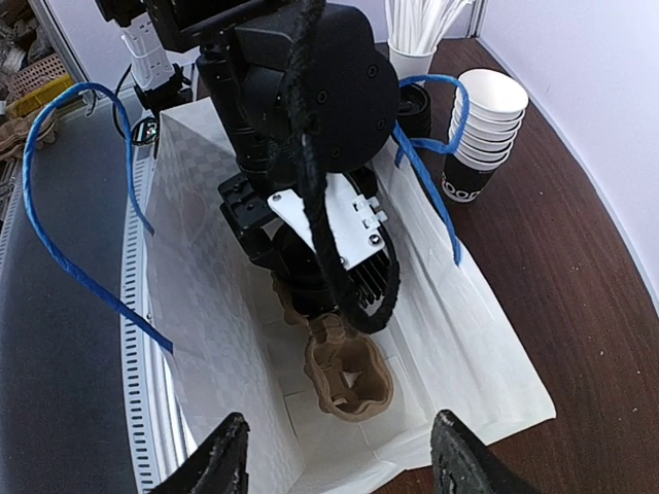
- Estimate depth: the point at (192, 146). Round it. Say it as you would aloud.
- Twenty-six centimetres.
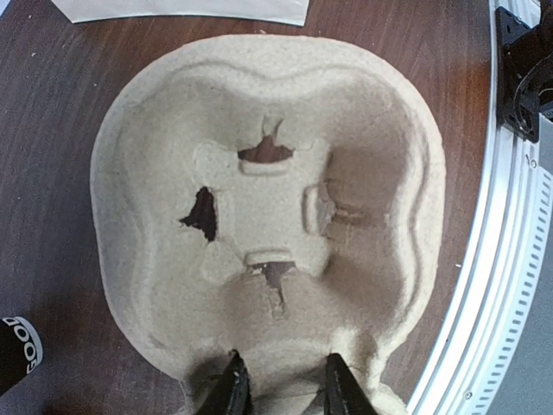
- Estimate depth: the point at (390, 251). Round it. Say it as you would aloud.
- Nine centimetres.
